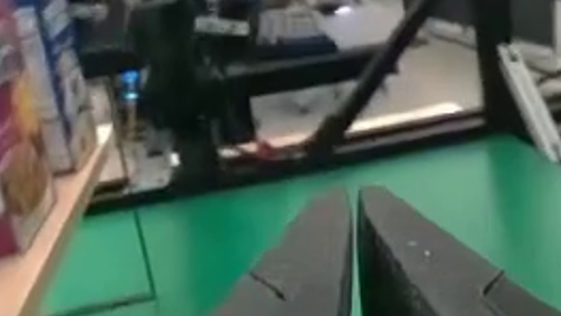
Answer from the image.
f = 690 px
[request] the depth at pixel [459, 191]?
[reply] 66.4 cm
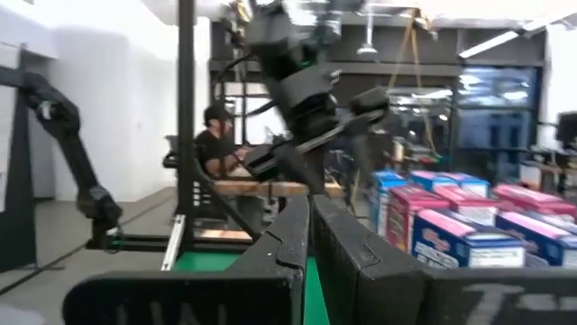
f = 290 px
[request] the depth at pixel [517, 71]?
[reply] 405.4 cm
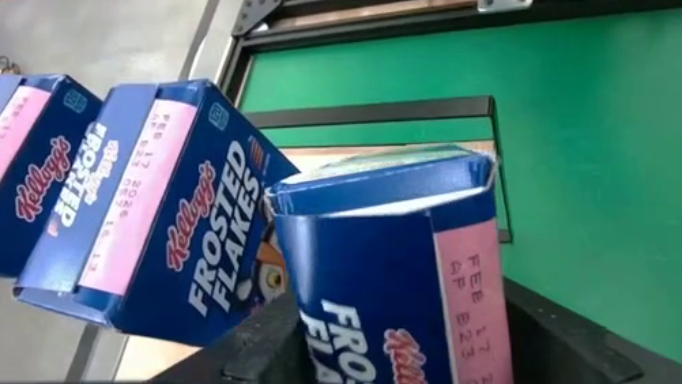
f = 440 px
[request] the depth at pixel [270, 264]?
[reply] 15.5 cm
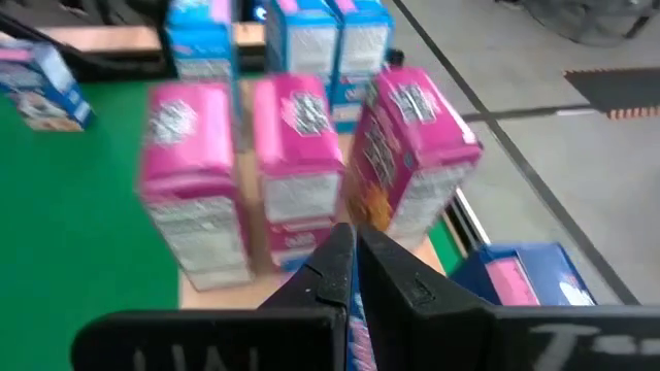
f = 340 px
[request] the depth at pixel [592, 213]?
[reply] 156.7 cm
